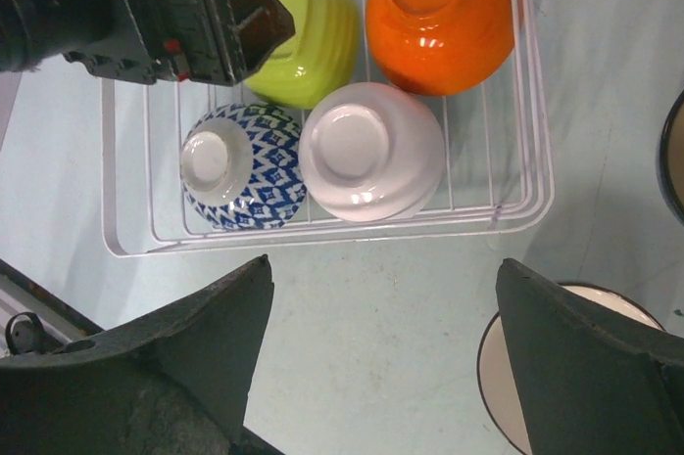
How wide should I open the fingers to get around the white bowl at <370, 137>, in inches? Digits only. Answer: 4
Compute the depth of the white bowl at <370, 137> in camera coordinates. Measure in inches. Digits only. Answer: 11
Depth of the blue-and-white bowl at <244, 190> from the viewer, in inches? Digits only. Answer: 13
